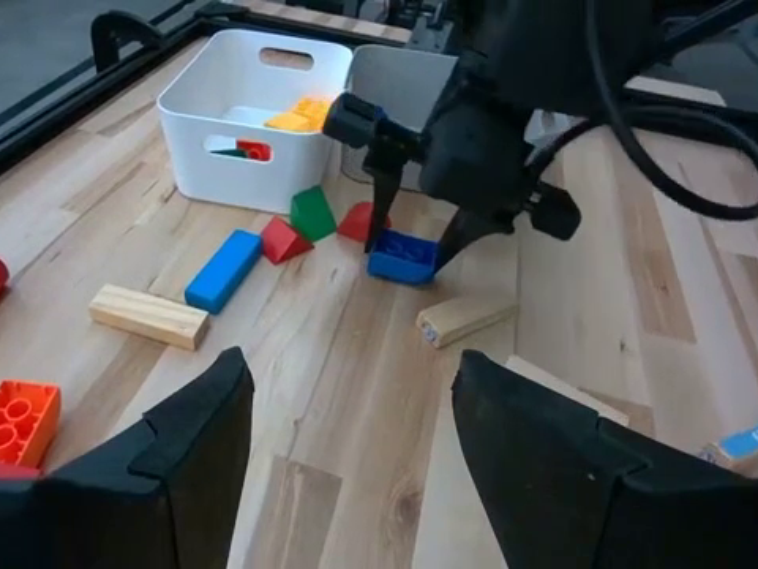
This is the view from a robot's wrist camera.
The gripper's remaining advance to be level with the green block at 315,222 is 31.6 centimeters.
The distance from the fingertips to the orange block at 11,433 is 22.8 centimeters.
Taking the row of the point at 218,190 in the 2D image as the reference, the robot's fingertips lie below it.
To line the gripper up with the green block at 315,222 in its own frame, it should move 0.2 centimeters to the left and 3.6 centimeters down.
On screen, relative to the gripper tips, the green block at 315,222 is higher.
